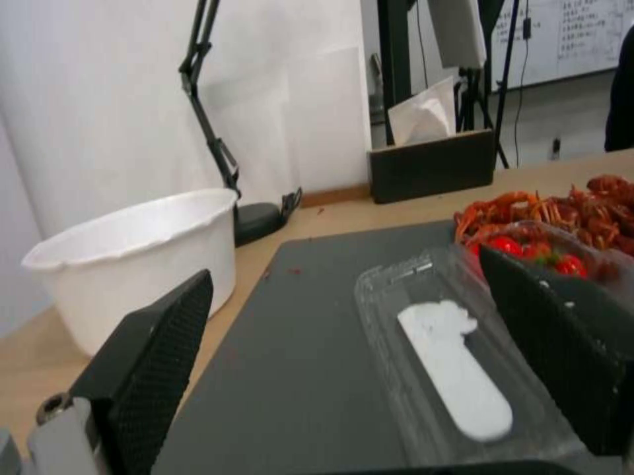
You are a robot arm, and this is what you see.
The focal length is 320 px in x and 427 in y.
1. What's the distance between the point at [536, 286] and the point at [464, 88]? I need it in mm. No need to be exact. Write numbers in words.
Two thousand two hundred twenty-five millimetres.
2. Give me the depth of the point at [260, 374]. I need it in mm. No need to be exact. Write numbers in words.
Two hundred seventy-four millimetres.
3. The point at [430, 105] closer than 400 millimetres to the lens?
No.
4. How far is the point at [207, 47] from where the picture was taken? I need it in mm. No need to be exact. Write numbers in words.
Five hundred ninety-six millimetres.
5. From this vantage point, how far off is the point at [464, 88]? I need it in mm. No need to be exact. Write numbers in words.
Two thousand four millimetres.
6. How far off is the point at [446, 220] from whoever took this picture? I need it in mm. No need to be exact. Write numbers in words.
Four hundred ninety-eight millimetres.
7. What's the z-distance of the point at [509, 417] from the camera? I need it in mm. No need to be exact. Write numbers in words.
One hundred ninety-four millimetres.
